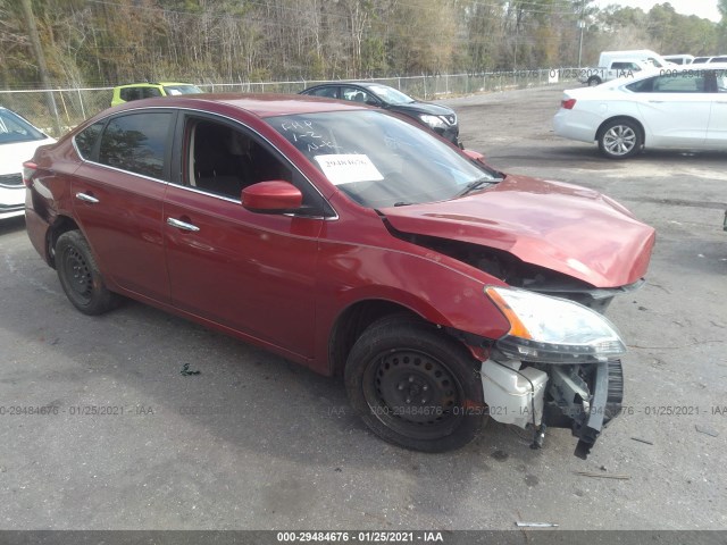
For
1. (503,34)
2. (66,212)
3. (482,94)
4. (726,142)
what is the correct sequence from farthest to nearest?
(503,34), (482,94), (726,142), (66,212)

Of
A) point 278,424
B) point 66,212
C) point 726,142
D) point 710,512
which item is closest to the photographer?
point 710,512

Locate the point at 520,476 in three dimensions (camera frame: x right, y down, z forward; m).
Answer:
(0.74, 0.96, 2.60)

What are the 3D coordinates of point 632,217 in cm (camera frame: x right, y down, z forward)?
(158, -32, 325)

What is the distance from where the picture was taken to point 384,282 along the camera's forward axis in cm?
256

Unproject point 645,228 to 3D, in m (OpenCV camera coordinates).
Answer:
(1.56, -0.24, 3.05)

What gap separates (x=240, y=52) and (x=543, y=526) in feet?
112

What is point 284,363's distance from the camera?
364 centimetres

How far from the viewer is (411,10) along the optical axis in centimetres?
4781

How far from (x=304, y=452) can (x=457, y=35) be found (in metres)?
60.2

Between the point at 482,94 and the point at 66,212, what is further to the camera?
the point at 482,94

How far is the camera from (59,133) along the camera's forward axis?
17.3 meters

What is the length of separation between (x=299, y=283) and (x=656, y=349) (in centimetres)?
249

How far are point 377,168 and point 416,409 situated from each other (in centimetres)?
137

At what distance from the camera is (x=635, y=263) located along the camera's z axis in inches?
107

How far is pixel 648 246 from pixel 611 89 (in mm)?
8433

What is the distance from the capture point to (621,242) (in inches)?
110

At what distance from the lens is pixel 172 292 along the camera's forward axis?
3.59 meters

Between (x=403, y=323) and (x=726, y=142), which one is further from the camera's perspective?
(x=726, y=142)

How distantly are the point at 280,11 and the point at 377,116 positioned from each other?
36364 mm

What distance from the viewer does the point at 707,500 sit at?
2.41 meters

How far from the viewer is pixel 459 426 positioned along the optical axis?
2629 millimetres
